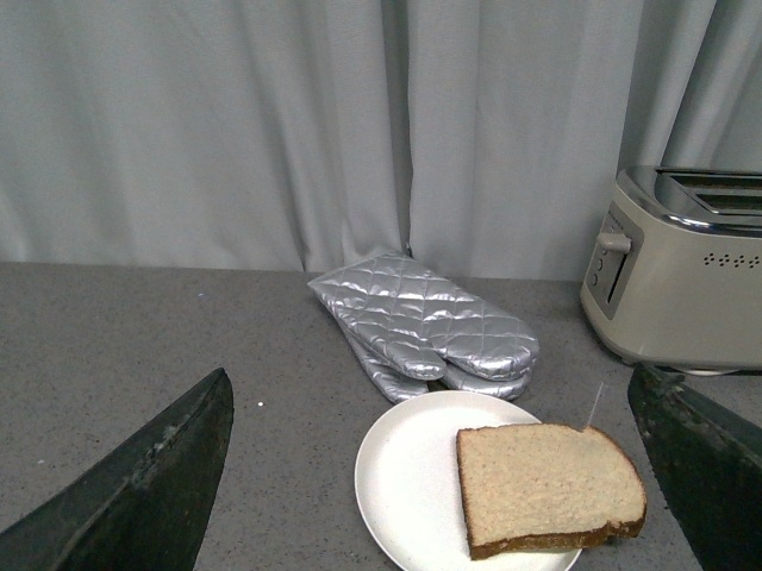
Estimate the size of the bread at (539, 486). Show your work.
Actual size ≈ 13.8 cm
Opposite edges: (462, 496), (638, 475)
Apparent size = √((638 − 462)² + (496 − 475)²) = 177 px
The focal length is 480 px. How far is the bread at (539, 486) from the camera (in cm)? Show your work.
Distance from the camera = focal length × actual size / apparent size = 480 × 13.8 / 177 = 37.4 cm
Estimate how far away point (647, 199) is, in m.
0.465
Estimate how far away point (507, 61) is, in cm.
52.4
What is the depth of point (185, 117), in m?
0.572
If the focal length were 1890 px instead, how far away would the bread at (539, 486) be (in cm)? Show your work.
Distance from the camera = focal length × actual size / apparent size = 1890 × 13.8 / 177 = 147.4 cm
